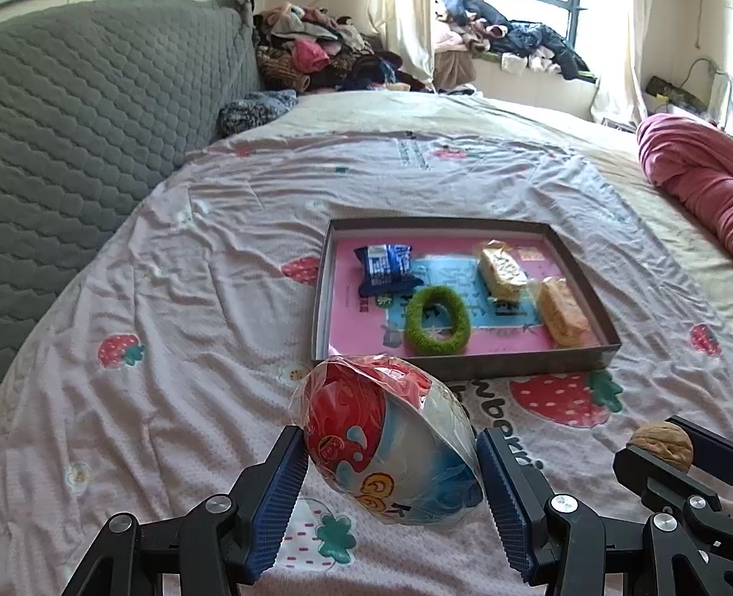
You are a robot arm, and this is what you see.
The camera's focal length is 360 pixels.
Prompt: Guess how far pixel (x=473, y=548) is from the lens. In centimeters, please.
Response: About 18.8 centimeters from the camera.

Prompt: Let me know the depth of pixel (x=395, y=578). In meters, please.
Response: Close to 0.177 meters.

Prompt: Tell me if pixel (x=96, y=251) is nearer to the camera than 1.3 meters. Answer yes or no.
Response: Yes.

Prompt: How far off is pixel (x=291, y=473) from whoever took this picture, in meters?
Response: Pixel (x=291, y=473) sits about 0.096 meters away.

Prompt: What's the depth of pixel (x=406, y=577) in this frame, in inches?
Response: Roughly 7.0 inches.

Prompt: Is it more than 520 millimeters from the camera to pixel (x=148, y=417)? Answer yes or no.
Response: No.

